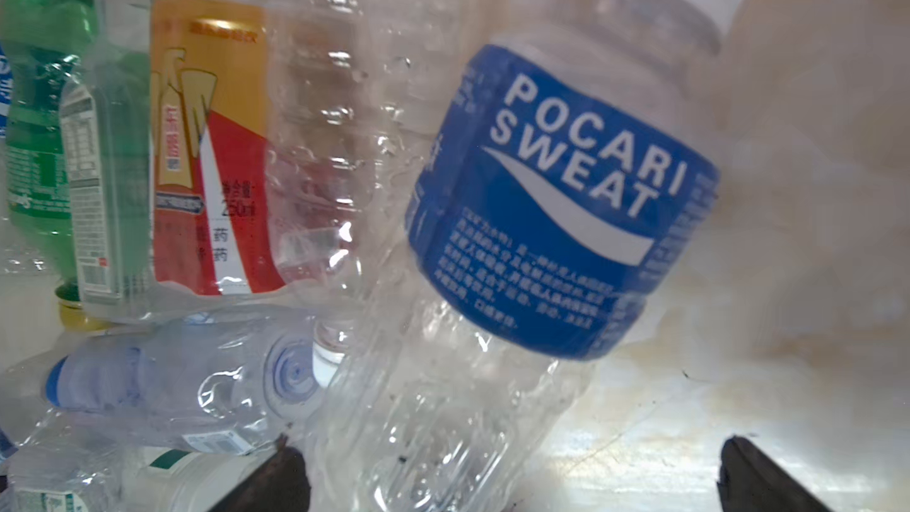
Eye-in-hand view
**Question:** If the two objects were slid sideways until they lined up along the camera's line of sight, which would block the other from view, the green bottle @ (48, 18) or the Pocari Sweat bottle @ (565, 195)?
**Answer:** the Pocari Sweat bottle

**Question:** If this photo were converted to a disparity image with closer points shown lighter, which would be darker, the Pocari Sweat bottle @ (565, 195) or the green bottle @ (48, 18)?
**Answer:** the green bottle

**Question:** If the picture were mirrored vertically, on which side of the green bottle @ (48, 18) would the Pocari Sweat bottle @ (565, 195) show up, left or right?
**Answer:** right

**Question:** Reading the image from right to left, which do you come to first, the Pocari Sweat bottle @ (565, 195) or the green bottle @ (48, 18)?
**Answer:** the Pocari Sweat bottle

